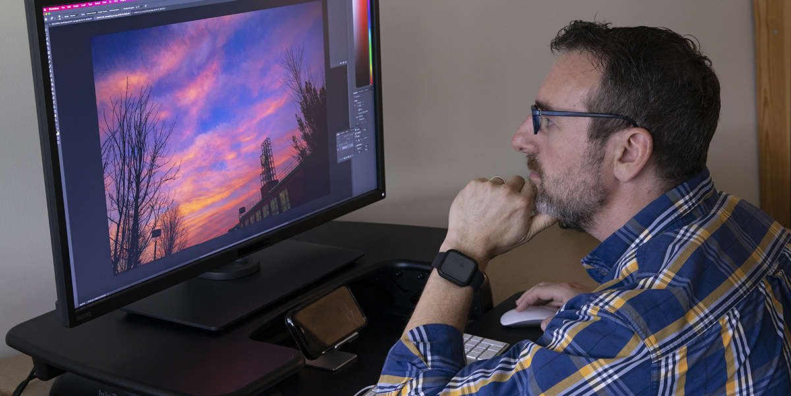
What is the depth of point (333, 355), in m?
1.08
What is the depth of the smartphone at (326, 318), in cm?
107.7
